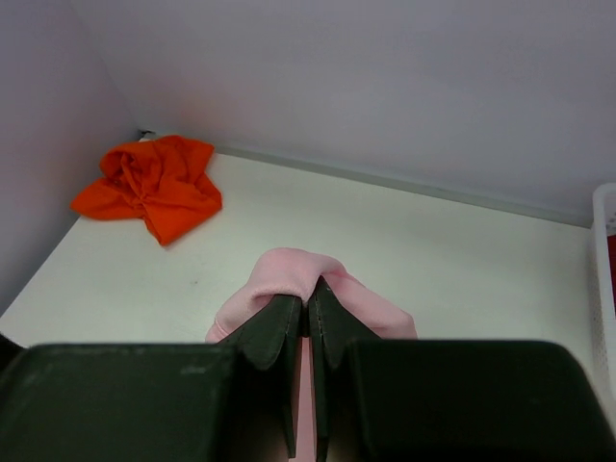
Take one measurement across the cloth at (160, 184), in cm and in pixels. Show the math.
True size ≈ 24.3 cm
Edges: (100, 162), (221, 208)
Size in pixels = sqrt((221 - 100)^2 + (208 - 162)^2) = 129 px
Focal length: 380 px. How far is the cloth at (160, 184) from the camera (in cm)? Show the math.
Depth = focal length * true size / size in pixels = 380 * 24.3 / 129 = 71.6 cm
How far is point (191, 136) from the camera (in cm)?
82.7
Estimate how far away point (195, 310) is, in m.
0.597
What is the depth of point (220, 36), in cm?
59.9
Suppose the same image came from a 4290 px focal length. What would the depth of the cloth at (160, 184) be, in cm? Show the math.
Depth = focal length * true size / size in pixels = 4290 * 24.3 / 129 = 808.1 cm
